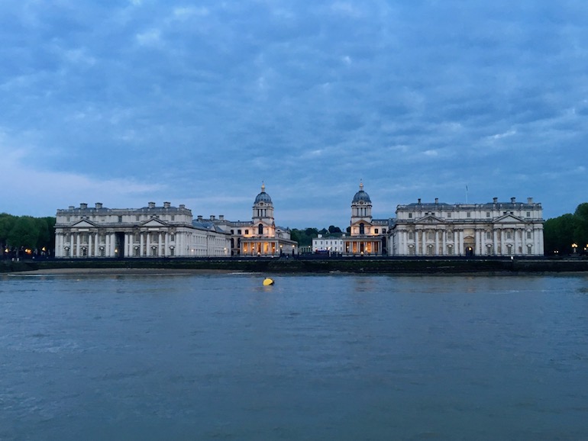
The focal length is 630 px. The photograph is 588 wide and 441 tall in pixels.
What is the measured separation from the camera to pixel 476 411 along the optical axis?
618 inches

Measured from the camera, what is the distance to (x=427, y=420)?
1505 centimetres

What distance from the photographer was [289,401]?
655 inches

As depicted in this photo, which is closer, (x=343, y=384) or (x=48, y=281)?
(x=343, y=384)

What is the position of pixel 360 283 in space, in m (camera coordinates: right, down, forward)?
(7.12, 6.72, 67.19)

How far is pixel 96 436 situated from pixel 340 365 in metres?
9.13

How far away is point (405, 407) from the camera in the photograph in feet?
52.5

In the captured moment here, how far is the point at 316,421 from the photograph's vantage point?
14984 millimetres

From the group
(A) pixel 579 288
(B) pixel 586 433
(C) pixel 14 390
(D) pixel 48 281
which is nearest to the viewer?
(B) pixel 586 433

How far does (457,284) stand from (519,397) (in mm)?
48653

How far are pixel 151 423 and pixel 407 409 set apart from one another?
20.7 feet

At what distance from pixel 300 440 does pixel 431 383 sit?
6.08 metres

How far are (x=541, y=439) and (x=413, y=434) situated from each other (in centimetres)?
273

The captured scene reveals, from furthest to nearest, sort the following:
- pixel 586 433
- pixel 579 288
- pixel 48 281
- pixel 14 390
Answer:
1. pixel 48 281
2. pixel 579 288
3. pixel 14 390
4. pixel 586 433

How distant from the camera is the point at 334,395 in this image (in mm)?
17141

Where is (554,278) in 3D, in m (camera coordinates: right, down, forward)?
(30.65, 6.86, 74.06)

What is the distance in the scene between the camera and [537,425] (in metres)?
14.7

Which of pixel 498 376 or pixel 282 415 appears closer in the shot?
pixel 282 415

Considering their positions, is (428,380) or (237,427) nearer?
(237,427)

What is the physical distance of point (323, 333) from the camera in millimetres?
27891

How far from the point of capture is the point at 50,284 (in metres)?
68.1

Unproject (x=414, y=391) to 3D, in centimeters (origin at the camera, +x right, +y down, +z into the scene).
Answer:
(335, 476, 1758)

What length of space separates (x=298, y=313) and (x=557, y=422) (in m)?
22.2
